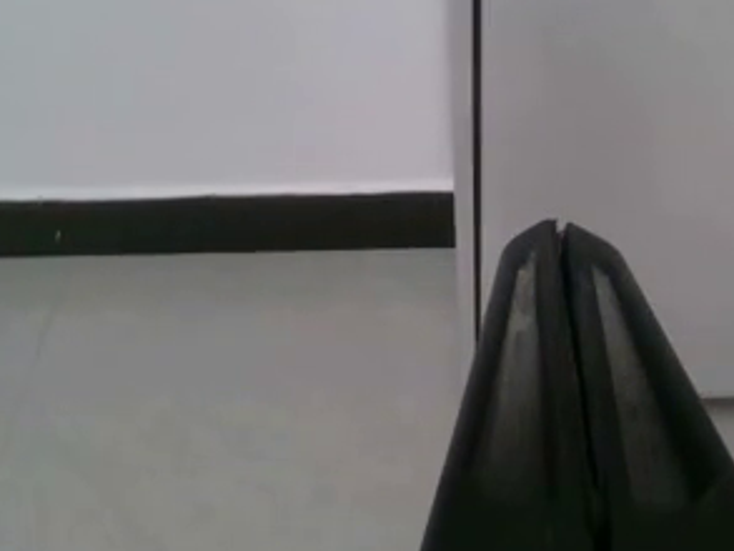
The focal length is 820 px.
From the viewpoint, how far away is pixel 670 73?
0.358m

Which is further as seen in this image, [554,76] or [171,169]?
[171,169]

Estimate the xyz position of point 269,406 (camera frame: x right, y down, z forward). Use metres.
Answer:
(-0.088, 0.119, 0.751)

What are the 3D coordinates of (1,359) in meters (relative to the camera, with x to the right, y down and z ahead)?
(-0.340, 0.079, 0.814)

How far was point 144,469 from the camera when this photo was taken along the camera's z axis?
729 mm

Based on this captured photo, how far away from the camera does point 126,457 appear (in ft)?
2.424

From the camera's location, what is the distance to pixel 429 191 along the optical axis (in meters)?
0.792

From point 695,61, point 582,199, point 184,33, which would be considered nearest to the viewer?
point 695,61

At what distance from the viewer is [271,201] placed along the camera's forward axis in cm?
80.8

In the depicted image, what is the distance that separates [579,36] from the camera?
13.67 inches

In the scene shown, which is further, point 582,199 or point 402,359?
point 402,359

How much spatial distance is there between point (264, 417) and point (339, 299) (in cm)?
13.8

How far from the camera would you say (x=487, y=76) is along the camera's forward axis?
1.199 ft

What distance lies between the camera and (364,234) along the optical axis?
0.827 m

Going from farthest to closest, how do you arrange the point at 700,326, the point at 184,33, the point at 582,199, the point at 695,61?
the point at 184,33, the point at 700,326, the point at 582,199, the point at 695,61

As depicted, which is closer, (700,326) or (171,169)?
(700,326)

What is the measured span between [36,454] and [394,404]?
312mm

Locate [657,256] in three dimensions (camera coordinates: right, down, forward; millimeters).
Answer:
(165, -11, 448)

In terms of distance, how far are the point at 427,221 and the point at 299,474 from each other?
274 millimetres

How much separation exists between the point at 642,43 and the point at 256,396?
51.4 centimetres

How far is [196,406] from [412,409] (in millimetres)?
194

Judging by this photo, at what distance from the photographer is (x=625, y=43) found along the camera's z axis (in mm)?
349

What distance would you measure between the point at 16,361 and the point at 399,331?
358 mm
